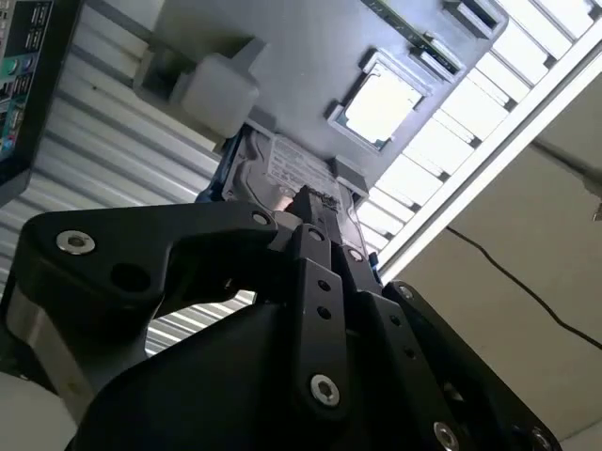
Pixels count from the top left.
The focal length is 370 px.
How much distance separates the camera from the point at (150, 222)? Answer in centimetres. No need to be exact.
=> 8
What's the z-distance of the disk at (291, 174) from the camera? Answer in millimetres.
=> 249
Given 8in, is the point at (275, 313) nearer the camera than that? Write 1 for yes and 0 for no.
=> 1
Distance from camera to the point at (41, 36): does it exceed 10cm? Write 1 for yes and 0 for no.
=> 1
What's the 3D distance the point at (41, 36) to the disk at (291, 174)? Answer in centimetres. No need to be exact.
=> 20
